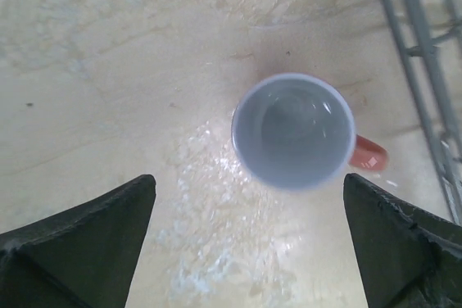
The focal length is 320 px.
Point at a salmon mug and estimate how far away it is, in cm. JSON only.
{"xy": [296, 138], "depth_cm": 26.4}
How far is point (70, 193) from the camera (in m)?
0.298
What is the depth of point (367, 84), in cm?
25.4
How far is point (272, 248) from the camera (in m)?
0.287
